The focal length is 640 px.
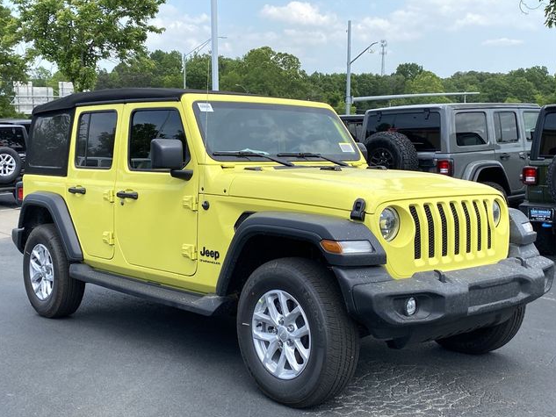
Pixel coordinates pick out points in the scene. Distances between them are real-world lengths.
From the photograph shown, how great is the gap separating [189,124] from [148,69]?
59.1 ft

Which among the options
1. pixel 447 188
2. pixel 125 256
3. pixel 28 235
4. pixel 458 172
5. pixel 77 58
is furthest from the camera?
pixel 77 58

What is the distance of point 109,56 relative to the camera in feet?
71.6

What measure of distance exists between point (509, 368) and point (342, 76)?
72.1 metres

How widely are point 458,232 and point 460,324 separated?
1.81ft

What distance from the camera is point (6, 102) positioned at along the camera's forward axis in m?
32.4

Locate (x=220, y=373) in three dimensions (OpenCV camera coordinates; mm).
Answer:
(-391, 1130, 4407)

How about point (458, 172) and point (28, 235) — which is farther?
point (458, 172)

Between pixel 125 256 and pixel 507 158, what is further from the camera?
pixel 507 158

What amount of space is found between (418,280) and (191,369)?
1.81 meters

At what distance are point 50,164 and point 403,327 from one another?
4010mm

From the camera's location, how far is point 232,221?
4.25 meters

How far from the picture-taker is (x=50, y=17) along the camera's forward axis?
830 inches

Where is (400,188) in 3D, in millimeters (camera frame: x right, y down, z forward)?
(734, -121, 3842)

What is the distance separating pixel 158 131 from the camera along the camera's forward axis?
4952mm

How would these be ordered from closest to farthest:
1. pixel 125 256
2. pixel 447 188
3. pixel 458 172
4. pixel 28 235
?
1. pixel 447 188
2. pixel 125 256
3. pixel 28 235
4. pixel 458 172

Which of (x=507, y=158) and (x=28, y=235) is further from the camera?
(x=507, y=158)

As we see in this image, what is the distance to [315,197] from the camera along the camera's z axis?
376cm

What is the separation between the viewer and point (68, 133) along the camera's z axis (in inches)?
233

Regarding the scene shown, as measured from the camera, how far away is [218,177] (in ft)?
14.3

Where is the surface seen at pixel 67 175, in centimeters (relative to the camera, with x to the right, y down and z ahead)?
(-191, -30, 582)

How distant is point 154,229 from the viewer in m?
4.80

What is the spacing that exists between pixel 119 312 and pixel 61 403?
2225 mm
